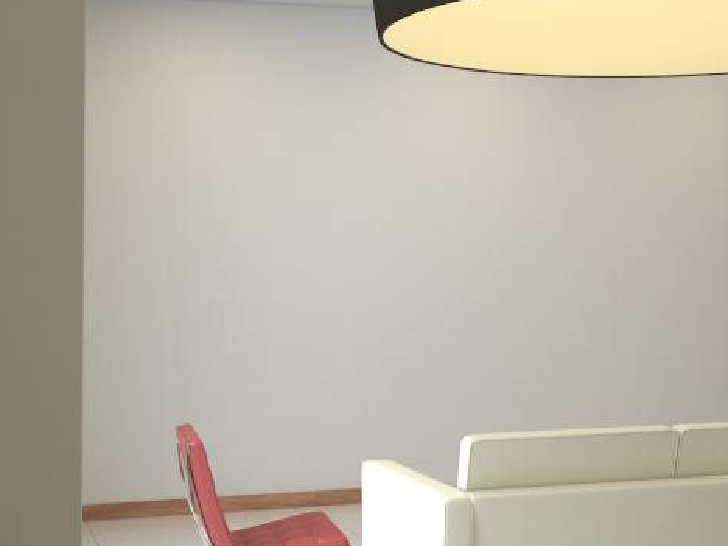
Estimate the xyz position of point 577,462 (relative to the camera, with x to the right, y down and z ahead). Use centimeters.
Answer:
(73, 64, 472)

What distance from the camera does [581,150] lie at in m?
9.33

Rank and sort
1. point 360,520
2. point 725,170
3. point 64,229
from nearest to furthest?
point 64,229 → point 360,520 → point 725,170

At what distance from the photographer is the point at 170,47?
28.1ft

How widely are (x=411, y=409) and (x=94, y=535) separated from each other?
2.18 meters

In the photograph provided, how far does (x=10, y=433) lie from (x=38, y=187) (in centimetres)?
47

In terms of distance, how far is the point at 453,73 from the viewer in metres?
9.07

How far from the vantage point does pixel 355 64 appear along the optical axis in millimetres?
8889

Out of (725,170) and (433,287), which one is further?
(725,170)

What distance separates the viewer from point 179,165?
28.1ft

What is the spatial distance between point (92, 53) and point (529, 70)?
717cm

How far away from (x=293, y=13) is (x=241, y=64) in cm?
48

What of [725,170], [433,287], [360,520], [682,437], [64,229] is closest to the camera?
[64,229]

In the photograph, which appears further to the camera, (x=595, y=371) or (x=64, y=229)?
(x=595, y=371)

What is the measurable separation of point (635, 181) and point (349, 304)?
2211mm

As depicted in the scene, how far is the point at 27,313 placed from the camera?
105 inches

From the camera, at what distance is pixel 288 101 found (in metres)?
8.77

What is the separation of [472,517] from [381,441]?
4411 mm

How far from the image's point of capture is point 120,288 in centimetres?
848

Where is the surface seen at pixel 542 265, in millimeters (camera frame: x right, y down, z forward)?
(1200, -54, 9250)

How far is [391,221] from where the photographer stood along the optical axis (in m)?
8.95

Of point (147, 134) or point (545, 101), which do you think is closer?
point (147, 134)

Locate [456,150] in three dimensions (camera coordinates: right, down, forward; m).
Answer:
(0.61, -0.82, 9.08)
